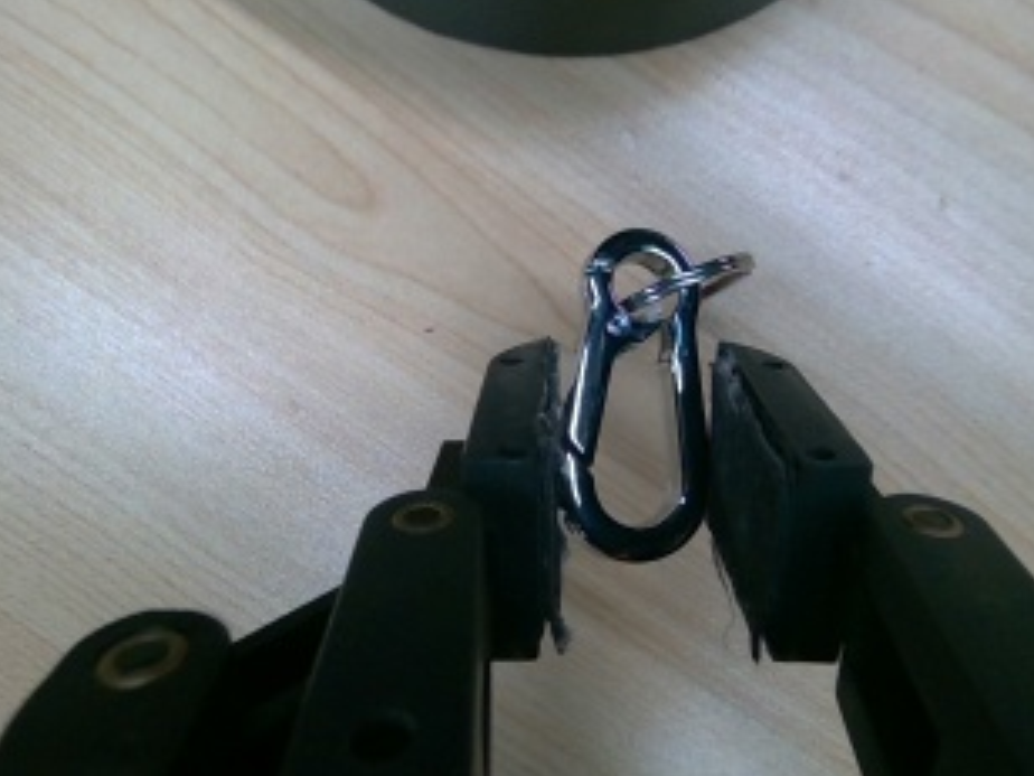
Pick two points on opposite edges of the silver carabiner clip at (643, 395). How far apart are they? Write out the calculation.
Physical size ≈ 4.7 cm
Edges: (614, 555), (672, 244)
Size in pixels = √((672 − 614)² + (555 − 244)²) = 316 px
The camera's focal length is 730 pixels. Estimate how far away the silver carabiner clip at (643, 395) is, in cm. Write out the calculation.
Distance = focal length × physical size ÷ size in pixels = 730 × 4.7 ÷ 316 = 10.9 cm
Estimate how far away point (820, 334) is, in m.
0.142
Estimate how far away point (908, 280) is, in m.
0.142
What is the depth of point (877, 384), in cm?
14.2
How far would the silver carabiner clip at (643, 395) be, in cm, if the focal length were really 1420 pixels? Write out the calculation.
Distance = focal length × physical size ÷ size in pixels = 1420 × 4.7 ÷ 316 = 21.1 cm
